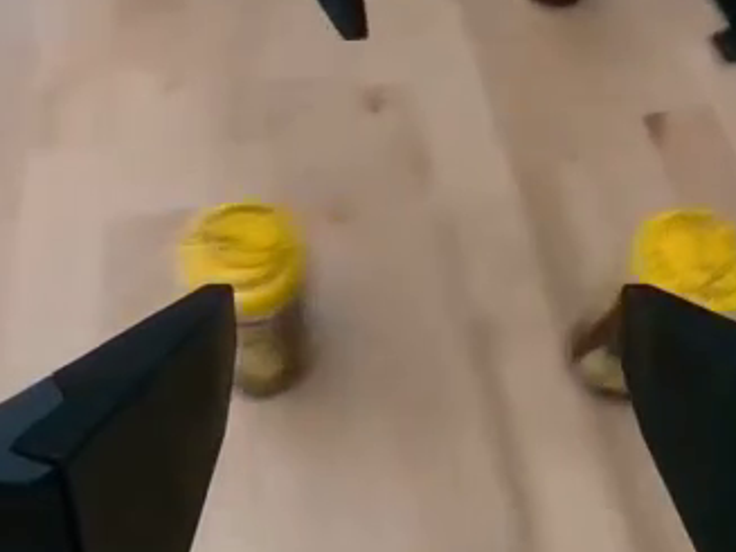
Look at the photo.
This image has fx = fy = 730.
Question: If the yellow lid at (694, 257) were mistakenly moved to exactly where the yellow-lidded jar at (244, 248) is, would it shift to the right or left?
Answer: Left.

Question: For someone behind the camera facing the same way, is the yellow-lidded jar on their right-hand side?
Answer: No.

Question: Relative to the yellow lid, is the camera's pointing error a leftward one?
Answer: Yes.

